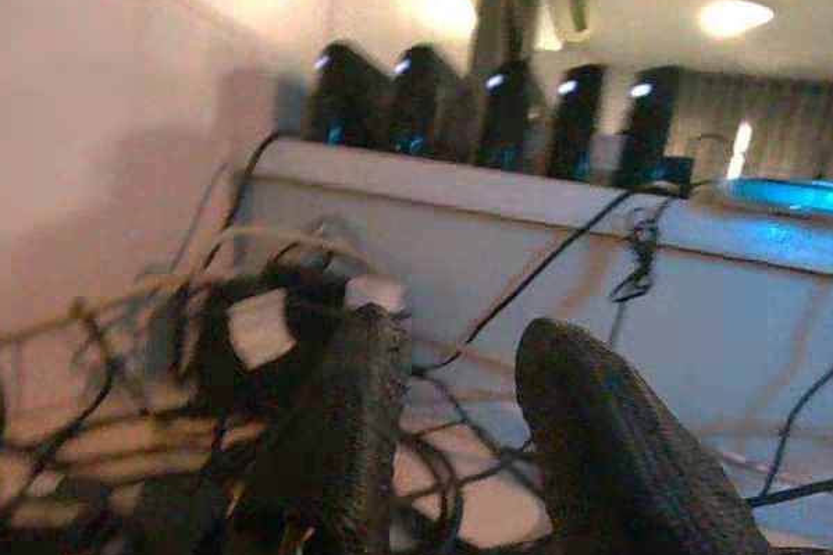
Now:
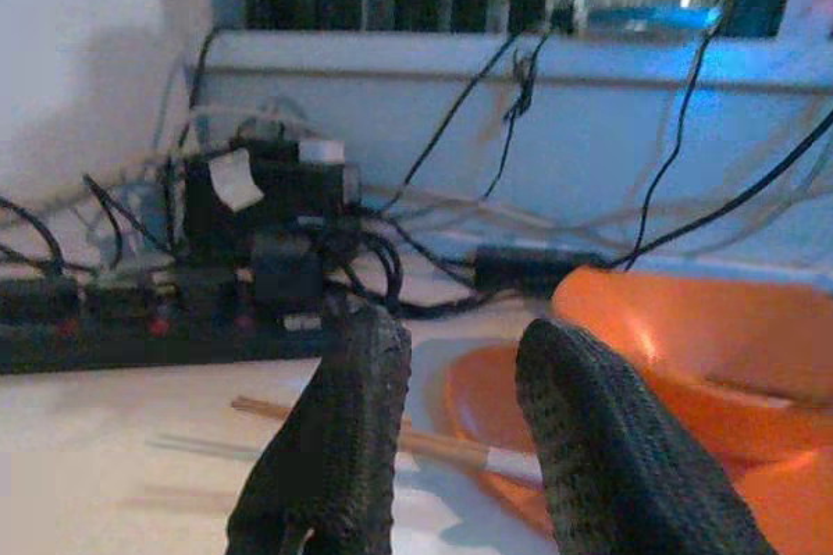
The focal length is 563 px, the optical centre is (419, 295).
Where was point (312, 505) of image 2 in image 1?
on the gripper
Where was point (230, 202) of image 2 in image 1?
[250, 355]
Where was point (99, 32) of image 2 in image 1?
[135, 130]
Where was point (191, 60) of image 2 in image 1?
[237, 169]
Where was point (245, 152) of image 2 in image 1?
[280, 292]
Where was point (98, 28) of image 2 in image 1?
[134, 125]
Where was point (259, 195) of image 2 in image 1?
[287, 346]
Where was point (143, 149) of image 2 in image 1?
[160, 267]
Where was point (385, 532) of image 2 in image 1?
on the gripper
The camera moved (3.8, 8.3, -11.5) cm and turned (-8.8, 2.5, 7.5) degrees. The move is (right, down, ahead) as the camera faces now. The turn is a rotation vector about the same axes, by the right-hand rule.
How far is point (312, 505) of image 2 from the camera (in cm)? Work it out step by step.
Same point in image 1: it moves with the camera, so can't triangulate
Depth ~ 6.0 cm
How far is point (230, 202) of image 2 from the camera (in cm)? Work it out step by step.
Same point in image 1: (250, 355)
Lens distortion: small
Without the rotation = (250, 355) rotated by (8.8, -2.5, -7.5) degrees = (228, 292)
Shift in y = 292 - 202 = 90 px
Pixels from centre = 292 - 295 = -3 px
Depth = (focal length * move down - pixels from centre * move ahead) / shift = (563 * 8.3 - (-3) * (-11.5)) / 90 = (4672.9 - 34.5) / 90 = 4638.4 / 90 = 51.5 cm
